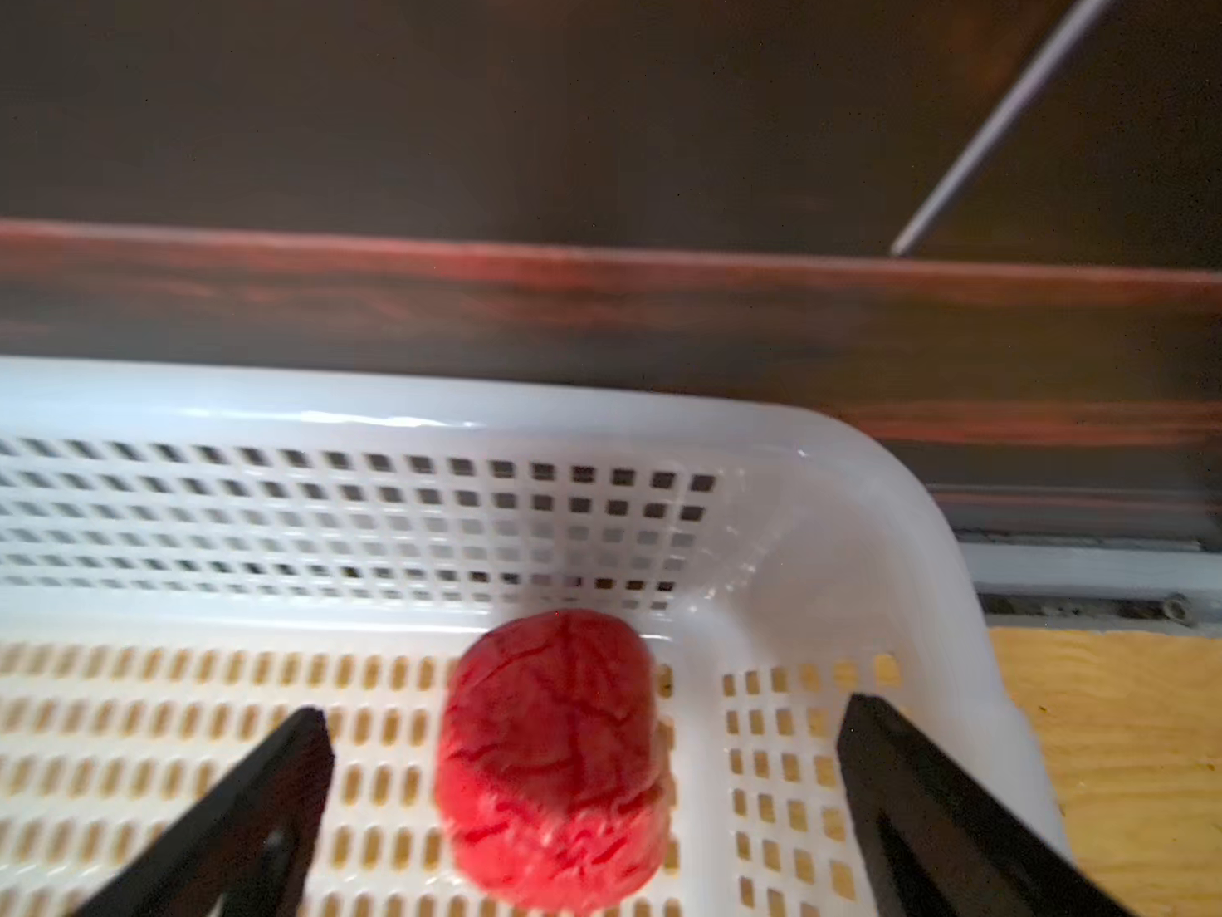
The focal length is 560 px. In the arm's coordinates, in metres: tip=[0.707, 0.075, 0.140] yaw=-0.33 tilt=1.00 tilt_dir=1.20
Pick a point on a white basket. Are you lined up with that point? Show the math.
White basket: at (88, 561)
Where the gripper would land if it went straight down: (566, 742)
Gap right in the picture ≈ -0.154 m
Gap up in the picture ≈ 0.046 m
Picture right, in the arm's axes = (cos(yaw), sin(yaw)) = (cos(-0.33), sin(-0.33)) = (0.946, -0.324)
Picture up, in the arm's axes = (-sin(yaw), cos(yaw)) = (0.324, 0.946)
Move = gap right × picture right + gap up × picture up = -0.154 × (0.946, -0.324) + 0.046 × (0.324, 0.946) = (-0.131, 0.093) m
Goal = tip + move = (0.707, 0.075) + (-0.131, 0.093) = (0.576, 0.168) m
Length of the move = √((-0.131)² + 0.093²) = 0.161 m
Lined up (within 0.02 m)? 0.161 ≥ 0.02, so no
